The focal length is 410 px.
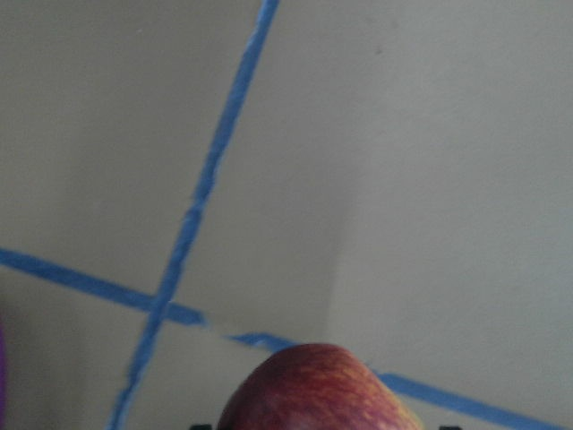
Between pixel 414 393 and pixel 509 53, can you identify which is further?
pixel 509 53

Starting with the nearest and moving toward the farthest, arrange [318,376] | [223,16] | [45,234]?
[318,376] < [45,234] < [223,16]

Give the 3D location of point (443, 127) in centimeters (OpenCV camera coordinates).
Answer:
(9.9, -5.5, 26.3)

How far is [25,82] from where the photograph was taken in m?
0.239

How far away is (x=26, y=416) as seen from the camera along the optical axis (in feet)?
0.737

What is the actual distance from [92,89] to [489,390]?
0.981 ft

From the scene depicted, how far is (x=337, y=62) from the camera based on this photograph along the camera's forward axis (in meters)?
0.259

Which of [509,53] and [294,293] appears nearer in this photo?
[294,293]

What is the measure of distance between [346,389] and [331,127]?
6.07 inches

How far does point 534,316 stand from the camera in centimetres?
26.0

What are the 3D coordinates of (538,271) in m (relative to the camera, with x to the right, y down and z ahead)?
(0.159, 0.037, 0.263)

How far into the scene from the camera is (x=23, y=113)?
0.237 m

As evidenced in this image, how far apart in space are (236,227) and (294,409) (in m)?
0.117

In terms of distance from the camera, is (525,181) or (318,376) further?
(525,181)

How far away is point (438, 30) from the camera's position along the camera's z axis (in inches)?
10.54

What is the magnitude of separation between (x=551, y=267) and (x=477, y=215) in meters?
0.059

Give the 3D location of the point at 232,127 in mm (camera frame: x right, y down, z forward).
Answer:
(-33, -52, 249)

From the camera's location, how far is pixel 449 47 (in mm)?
268

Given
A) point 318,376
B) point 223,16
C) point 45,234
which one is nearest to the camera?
point 318,376

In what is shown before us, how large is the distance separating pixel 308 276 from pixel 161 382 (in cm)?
10.2

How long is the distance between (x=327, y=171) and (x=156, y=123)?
10.6cm

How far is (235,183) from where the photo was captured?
247mm

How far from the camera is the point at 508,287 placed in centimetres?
26.0
